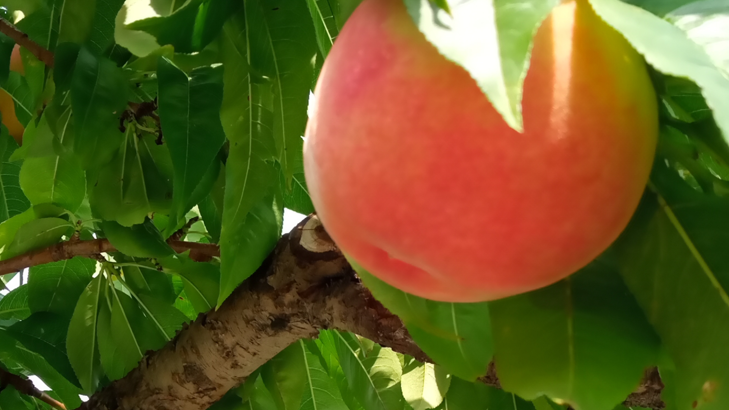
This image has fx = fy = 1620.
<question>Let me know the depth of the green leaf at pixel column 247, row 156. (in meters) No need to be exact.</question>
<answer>0.57 m</answer>
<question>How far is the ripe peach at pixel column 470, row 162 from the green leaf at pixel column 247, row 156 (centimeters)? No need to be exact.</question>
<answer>21 cm</answer>
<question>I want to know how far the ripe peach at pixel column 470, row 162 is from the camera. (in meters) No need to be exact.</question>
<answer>0.37 m</answer>
